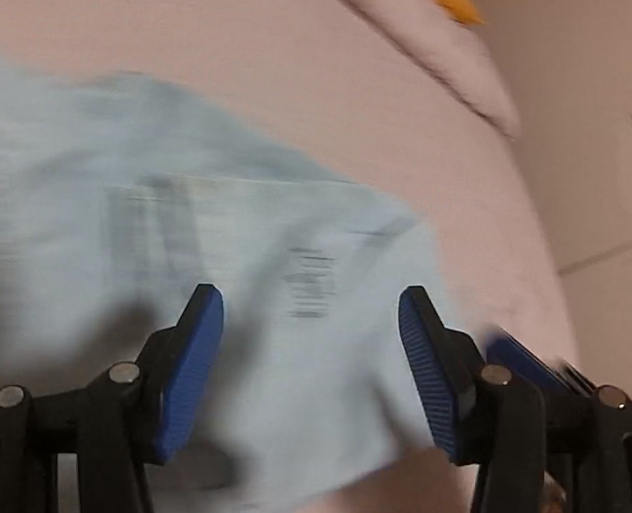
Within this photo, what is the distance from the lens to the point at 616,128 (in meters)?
0.990

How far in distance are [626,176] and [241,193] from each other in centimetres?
127.8

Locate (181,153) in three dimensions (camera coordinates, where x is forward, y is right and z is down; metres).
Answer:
(0.192, -0.068, -0.050)

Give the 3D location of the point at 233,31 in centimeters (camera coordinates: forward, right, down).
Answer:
(28.6, -6.7, -17.8)

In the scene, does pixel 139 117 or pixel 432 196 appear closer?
pixel 139 117

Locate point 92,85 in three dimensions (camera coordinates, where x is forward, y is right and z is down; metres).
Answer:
(0.172, -0.115, -0.083)

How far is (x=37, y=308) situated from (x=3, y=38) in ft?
0.460

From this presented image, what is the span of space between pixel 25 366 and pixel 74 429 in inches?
2.92

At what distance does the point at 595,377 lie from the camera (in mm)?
1053

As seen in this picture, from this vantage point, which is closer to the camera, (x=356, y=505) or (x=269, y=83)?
(x=356, y=505)

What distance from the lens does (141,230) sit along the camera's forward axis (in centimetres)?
16.9

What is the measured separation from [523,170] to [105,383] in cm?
140.8

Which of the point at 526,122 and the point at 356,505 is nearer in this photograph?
the point at 356,505

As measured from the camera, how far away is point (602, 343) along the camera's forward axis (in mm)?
1043

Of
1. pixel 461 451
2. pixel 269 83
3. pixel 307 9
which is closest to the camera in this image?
pixel 461 451

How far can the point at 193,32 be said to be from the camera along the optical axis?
0.827ft

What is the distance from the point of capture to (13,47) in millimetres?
145

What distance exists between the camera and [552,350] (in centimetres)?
62.9

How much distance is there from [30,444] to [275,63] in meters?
0.325

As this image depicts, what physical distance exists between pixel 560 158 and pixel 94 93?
1.346 meters

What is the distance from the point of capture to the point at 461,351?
9.1cm

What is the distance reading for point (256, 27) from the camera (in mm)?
312

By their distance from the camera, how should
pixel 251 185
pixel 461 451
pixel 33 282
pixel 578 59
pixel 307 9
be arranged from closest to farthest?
pixel 461 451
pixel 33 282
pixel 251 185
pixel 307 9
pixel 578 59
